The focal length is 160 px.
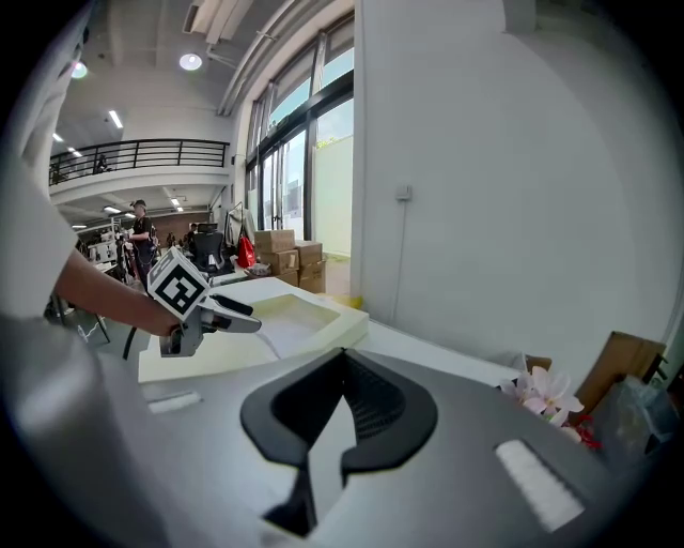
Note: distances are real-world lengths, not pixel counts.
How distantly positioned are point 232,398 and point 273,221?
8.654ft

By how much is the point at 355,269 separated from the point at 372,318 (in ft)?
1.246

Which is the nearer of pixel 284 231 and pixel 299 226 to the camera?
pixel 284 231

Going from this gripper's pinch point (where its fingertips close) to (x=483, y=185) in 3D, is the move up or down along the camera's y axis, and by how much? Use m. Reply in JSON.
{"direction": "up", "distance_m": 0.450}

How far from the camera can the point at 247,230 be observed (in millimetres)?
2763

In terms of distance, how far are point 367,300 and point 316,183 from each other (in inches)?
57.83

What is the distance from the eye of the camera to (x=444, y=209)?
0.714 m

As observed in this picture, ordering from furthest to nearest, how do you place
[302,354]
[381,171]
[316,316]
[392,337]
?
[381,171], [316,316], [392,337], [302,354]

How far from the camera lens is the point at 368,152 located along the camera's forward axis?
91.9 centimetres

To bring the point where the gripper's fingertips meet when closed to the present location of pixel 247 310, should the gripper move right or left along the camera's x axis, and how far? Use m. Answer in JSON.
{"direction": "left", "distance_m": 0.199}

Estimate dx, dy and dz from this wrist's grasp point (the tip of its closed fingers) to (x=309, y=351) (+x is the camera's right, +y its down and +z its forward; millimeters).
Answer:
(-59, 95, 169)

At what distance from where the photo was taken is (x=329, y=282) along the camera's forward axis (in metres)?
1.906

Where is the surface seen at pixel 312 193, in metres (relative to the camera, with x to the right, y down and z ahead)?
(-0.391, -0.933, 1.811)

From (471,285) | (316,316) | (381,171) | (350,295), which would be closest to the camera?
(316,316)

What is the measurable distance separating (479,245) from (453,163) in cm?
42.7

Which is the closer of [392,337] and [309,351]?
[309,351]

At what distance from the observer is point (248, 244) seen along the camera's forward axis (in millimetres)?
2691

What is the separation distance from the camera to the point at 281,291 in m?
0.700

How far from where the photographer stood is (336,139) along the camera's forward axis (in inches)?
57.31

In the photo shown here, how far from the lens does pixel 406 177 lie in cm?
80.2

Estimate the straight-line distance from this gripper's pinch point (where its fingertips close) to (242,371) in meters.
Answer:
0.304

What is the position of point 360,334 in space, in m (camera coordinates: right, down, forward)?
(0.040, 0.163, 0.397)

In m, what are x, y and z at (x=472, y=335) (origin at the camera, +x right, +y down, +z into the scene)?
(0.684, 0.346, 0.698)

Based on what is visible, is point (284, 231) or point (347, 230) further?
point (347, 230)

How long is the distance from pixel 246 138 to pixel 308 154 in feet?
9.575

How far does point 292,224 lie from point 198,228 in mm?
1537

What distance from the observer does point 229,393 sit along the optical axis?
21.3 cm
